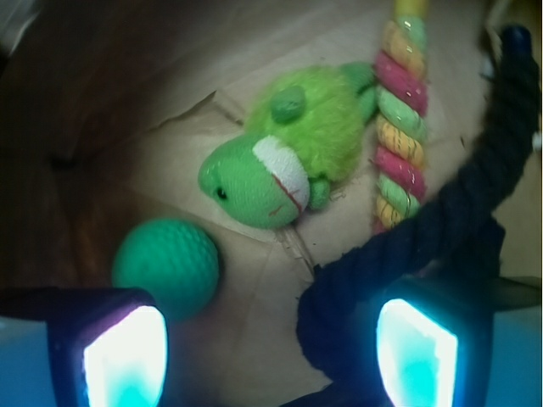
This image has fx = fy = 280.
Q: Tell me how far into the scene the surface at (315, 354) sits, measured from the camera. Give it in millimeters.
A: That's 98 millimeters.
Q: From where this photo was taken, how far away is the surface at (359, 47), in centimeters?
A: That's 11.0 centimeters.
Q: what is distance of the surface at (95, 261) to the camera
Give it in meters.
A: That's 0.135 meters.
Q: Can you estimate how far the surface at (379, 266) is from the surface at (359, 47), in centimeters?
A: That's roughly 8.6 centimeters.
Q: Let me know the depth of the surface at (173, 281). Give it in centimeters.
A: About 9.7 centimeters from the camera.
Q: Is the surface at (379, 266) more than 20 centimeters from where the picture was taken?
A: no
